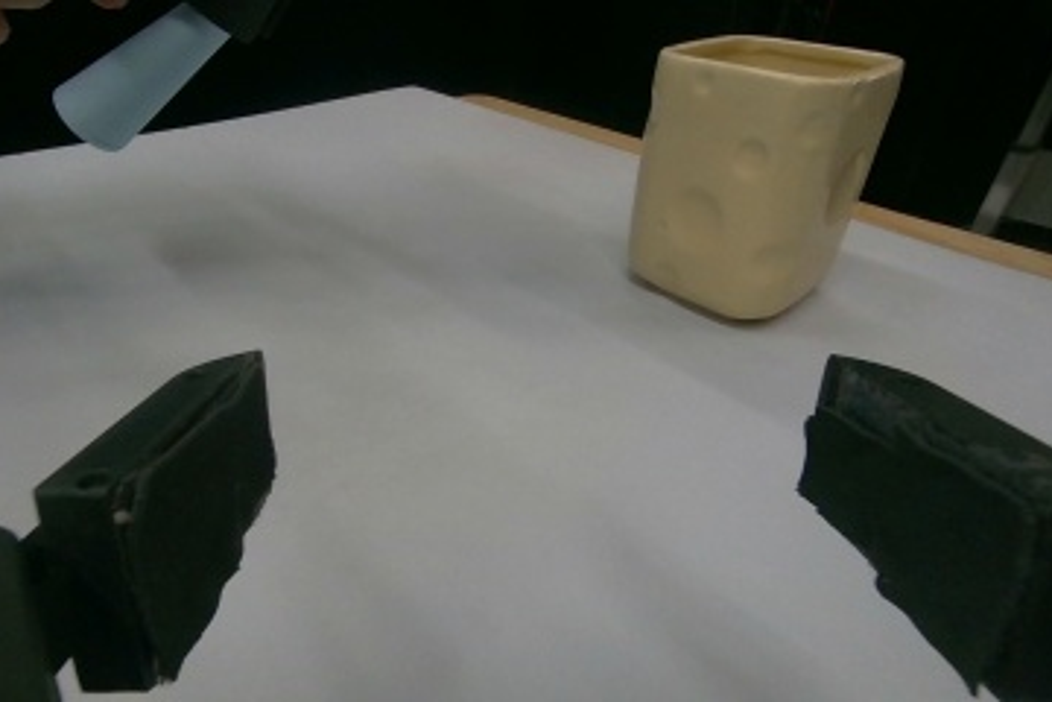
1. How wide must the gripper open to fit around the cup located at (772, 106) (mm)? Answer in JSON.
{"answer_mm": 97}
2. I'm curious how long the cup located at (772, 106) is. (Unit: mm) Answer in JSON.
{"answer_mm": 136}
